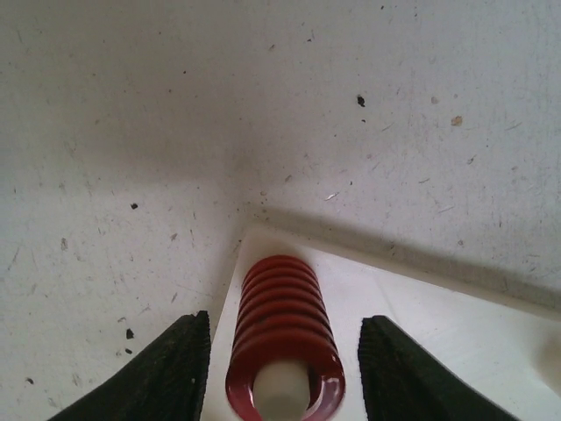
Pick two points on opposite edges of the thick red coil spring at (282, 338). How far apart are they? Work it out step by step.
Physical size ≈ 2.6 cm
Endpoints: (234, 338), (333, 338)
Size in pixels = 333 − 234 = 99 px
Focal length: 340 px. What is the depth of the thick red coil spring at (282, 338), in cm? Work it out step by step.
Distance = focal length × physical size ÷ size in pixels = 340 × 2.6 ÷ 99 = 8.9 cm
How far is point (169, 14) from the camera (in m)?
0.121
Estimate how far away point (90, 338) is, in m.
0.154
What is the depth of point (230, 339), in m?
0.143
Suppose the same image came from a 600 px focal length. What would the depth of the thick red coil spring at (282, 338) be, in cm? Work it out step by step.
Distance = focal length × physical size ÷ size in pixels = 600 × 2.6 ÷ 99 = 15.8 cm
